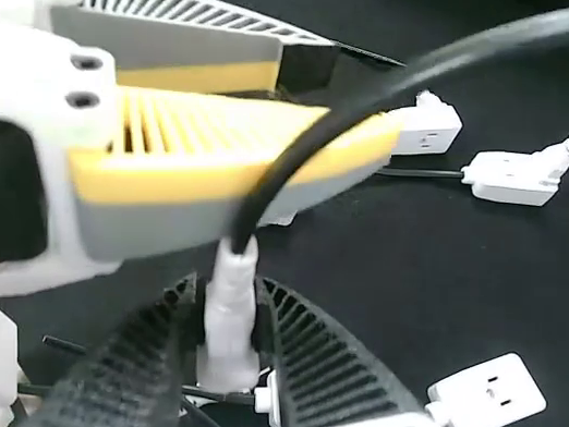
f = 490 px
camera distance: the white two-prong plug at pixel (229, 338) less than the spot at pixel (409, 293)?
yes
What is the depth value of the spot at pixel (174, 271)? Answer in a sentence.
The spot at pixel (174, 271) sits 28.5 cm from the camera.
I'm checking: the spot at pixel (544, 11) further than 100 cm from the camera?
no
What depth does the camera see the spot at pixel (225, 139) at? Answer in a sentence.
The spot at pixel (225, 139) is at a depth of 8.3 cm.
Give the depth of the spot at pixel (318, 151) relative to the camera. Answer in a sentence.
The range from the camera to the spot at pixel (318, 151) is 7.9 cm.
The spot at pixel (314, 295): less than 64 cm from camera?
yes
